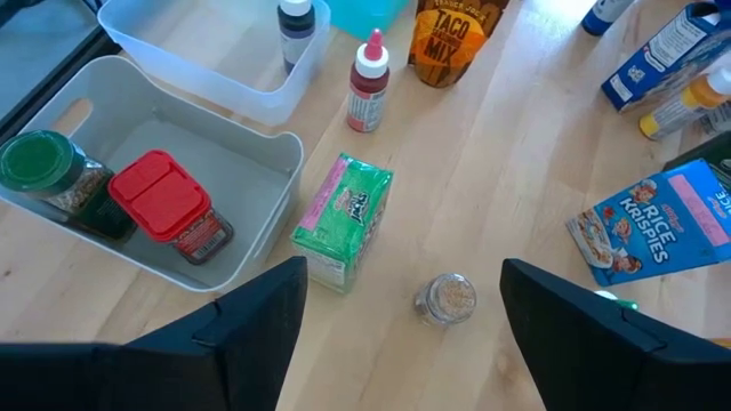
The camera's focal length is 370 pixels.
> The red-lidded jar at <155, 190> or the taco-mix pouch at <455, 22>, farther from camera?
The taco-mix pouch is further away.
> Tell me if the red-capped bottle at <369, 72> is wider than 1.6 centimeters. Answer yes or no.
yes
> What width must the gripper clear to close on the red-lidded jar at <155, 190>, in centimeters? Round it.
About 5 centimeters across.
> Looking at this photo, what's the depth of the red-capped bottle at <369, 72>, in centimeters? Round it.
The camera is 31 centimeters from the red-capped bottle at <369, 72>.
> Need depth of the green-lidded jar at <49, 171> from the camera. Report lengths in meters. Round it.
Roughly 0.23 meters.
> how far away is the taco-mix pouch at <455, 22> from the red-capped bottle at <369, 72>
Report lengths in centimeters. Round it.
roughly 11 centimeters
